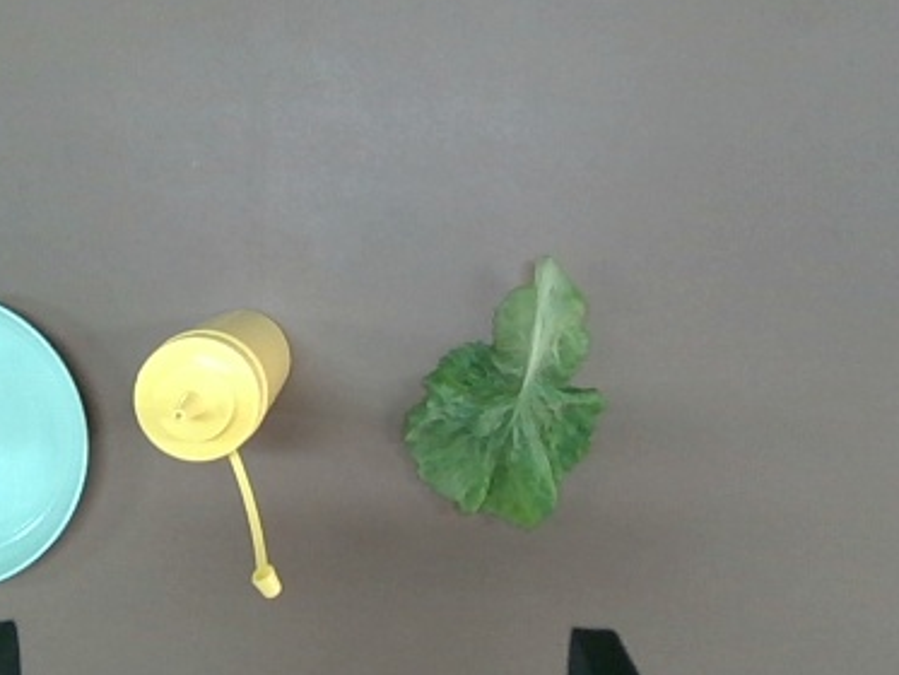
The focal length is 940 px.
Operator: Where in the image do you see the leaf, and how far from the camera (in mm)? Answer in JSON.
Robot: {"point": [509, 413], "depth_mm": 593}
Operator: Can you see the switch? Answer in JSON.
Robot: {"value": false}
